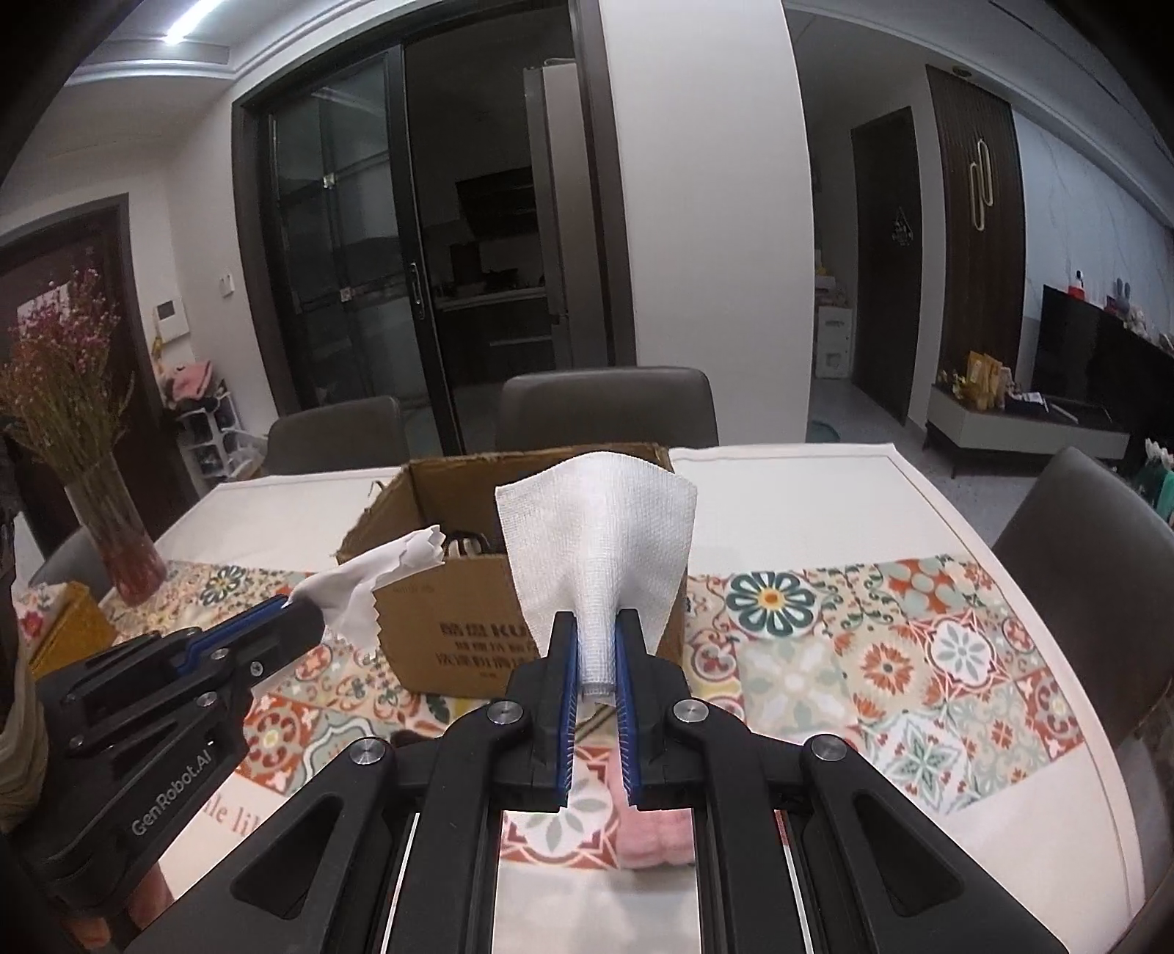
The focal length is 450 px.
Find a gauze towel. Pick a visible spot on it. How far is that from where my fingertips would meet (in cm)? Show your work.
Where the fingertips would meet: pixel (597, 630), depth ~ 12.9 cm
Gauze towel: pixel (596, 531), depth ~ 13.0 cm
Forward = object depth - fingertip depth = 13.0 - 12.9 = 0.1 cm
Right of the fingertips ~ 0.0 cm
Down from the fingertips ~ -2.9 cm
Distance = sqrt(forward**2 + right**2 + down**2) = sqrt(0.1**2 + 0.0**2 + (-2.9)**2) = 2.9 cm
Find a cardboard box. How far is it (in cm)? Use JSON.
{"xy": [454, 634], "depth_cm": 29.7}
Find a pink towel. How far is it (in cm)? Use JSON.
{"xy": [650, 839], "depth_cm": 20.3}
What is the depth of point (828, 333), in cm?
304.2
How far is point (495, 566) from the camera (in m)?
0.26
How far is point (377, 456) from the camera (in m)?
0.79
